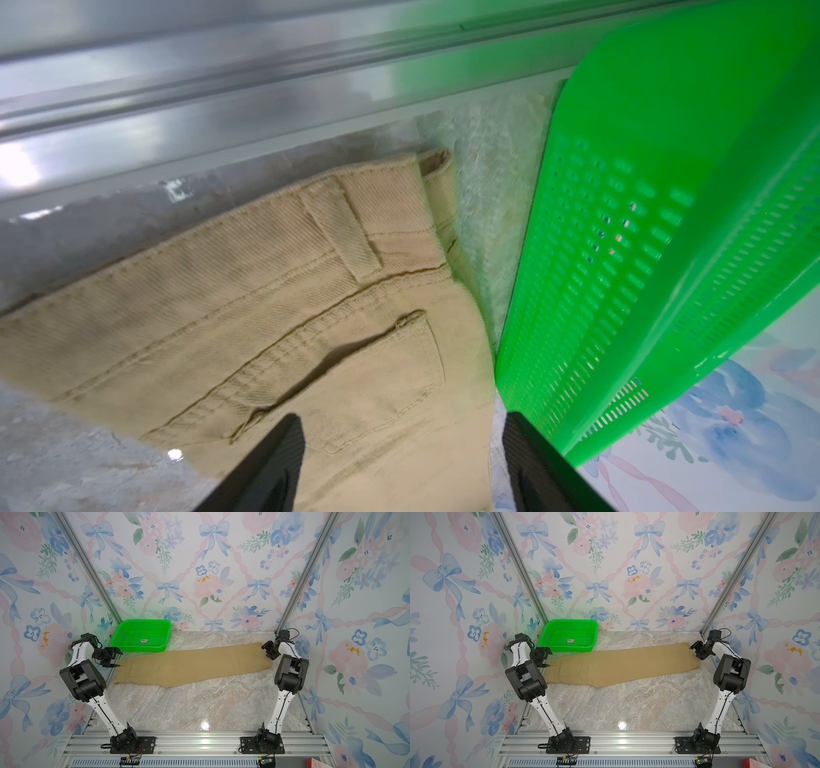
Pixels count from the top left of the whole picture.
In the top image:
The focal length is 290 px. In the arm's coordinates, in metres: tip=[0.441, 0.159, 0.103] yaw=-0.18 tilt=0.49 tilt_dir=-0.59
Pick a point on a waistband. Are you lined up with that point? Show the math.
Waistband: at (265, 248)
Going straight down, the gripper lands at: (342, 284)
Offset right in the image ≈ -0.028 m
Offset up in the image ≈ 0.030 m
Image right, in the arm's axes = (cos(yaw), sin(yaw)) = (cos(-0.18), sin(-0.18)) = (0.984, -0.179)
Image up, in the arm's axes = (-sin(yaw), cos(yaw)) = (0.179, 0.984)
Move = offset right · image right + offset up · image up = -0.028 · (0.984, -0.179) + 0.030 · (0.179, 0.984) = (-0.022, 0.035) m
Target = tip + move = (0.441, 0.159) + (-0.022, 0.035) = (0.419, 0.194) m
Distance to move = √((-0.022)² + 0.035²) = 0.041 m
Lined up (within 0.02 m)? 0.041 ≥ 0.02, so no
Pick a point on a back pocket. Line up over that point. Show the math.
Back pocket: at (390, 376)
Going straight down, the gripper lands at: (342, 284)
Offset right in the image ≈ 0.024 m
Offset up in the image ≈ -0.098 m
Image right, in the arm's axes = (cos(yaw), sin(yaw)) = (cos(-0.18), sin(-0.18)) = (0.984, -0.179)
Image up, in the arm's axes = (-sin(yaw), cos(yaw)) = (0.179, 0.984)
Move = offset right · image right + offset up · image up = 0.024 · (0.984, -0.179) + (-0.098) · (0.179, 0.984) = (0.006, -0.101) m
Target = tip + move = (0.441, 0.159) + (0.006, -0.101) = (0.447, 0.058) m
Distance to move = √(0.006² + (-0.101)²) = 0.101 m
Lined up before the move (within 0.02 m)? 0.101 ≥ 0.02, so no
